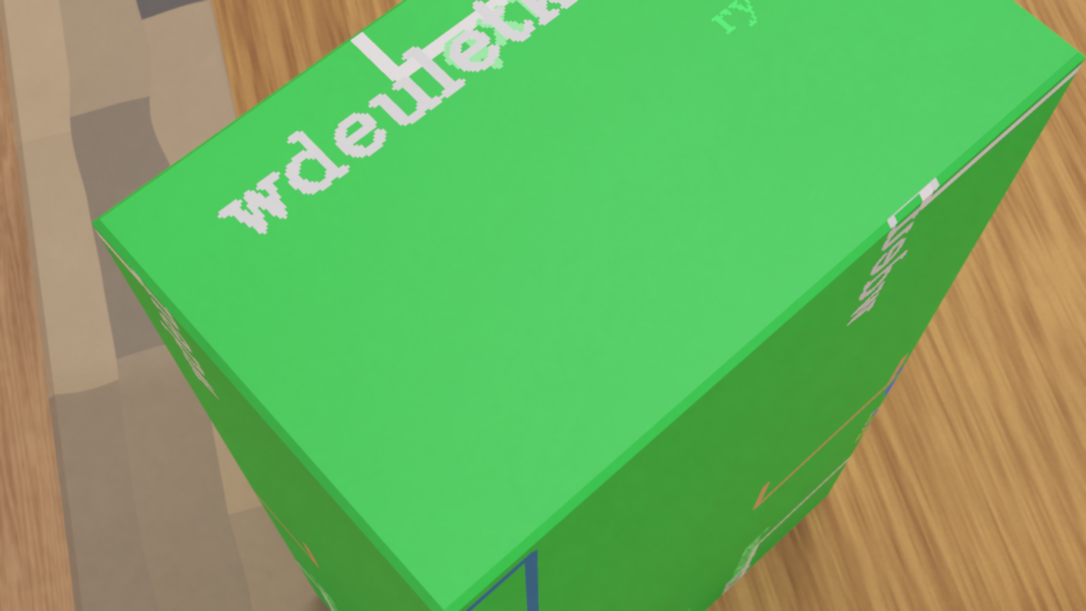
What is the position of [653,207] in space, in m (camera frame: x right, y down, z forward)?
(0.011, -0.010, 0.148)

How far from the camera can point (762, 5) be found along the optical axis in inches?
6.26

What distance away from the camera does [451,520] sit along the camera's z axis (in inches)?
5.27

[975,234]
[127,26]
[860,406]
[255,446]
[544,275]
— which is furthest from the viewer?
[127,26]

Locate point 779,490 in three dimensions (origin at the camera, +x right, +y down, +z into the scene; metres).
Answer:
(0.039, 0.031, 0.236)

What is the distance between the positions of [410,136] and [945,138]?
57 mm

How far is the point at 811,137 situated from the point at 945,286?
0.064 meters

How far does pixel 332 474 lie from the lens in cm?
13.6

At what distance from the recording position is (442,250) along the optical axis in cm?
14.6

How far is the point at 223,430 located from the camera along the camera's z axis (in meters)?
0.194

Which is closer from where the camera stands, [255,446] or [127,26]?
[255,446]

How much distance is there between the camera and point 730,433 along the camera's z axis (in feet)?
0.543

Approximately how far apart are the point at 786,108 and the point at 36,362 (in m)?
1.083

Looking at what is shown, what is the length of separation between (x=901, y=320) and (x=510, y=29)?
0.075 meters

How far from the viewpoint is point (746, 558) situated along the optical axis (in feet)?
0.903

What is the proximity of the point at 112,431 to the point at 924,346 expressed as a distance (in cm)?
17.9

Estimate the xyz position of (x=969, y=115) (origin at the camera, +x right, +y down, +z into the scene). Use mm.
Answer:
(46, -20, 153)

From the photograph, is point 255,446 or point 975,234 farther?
point 975,234

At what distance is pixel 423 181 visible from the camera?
14.9 centimetres

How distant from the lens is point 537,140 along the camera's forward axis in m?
0.151

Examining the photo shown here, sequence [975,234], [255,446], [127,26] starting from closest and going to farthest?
[255,446], [975,234], [127,26]
